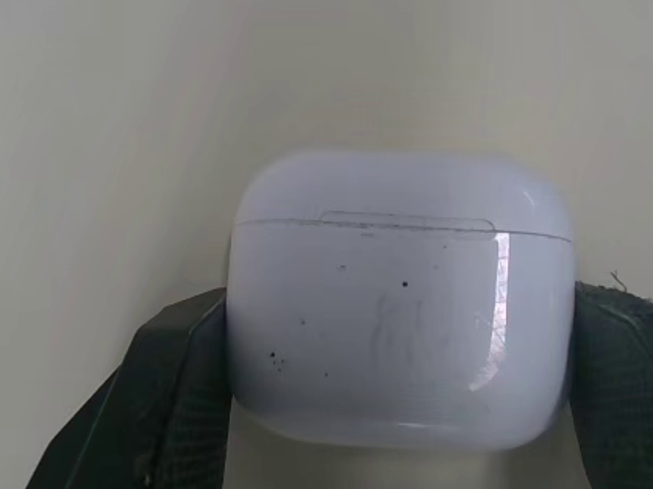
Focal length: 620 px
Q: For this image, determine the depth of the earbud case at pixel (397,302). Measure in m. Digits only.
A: 0.081
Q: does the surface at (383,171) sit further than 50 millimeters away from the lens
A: Yes.
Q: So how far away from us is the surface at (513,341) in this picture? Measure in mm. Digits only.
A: 80
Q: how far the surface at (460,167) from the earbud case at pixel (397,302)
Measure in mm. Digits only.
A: 21
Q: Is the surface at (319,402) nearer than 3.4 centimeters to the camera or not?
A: No.
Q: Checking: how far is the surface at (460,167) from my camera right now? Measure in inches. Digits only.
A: 3.3
